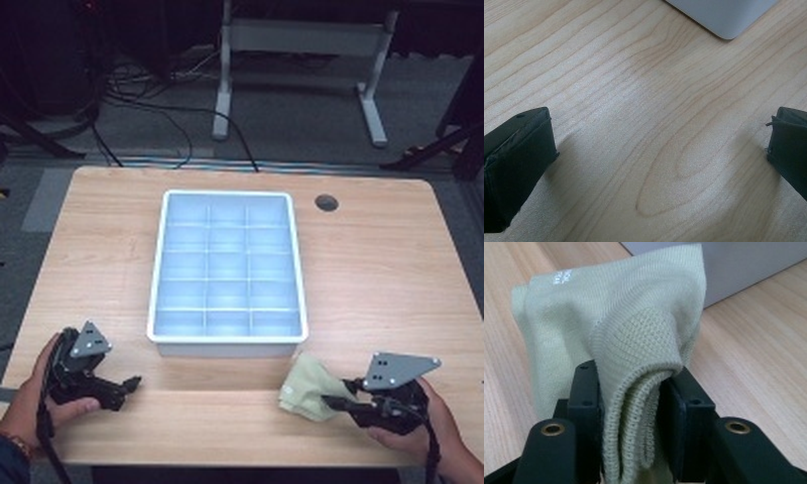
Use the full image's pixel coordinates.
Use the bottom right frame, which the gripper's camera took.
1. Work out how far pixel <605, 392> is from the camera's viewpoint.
I'd estimate 3.1 in.
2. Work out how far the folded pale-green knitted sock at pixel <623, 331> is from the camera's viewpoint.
I'd estimate 3.2 in.
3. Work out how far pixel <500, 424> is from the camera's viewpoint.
I'd estimate 5.5 in.
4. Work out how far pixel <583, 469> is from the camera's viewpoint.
I'd estimate 2.9 in.
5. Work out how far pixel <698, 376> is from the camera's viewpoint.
I'd estimate 6.5 in.
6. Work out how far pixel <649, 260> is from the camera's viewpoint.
I'd estimate 4.4 in.
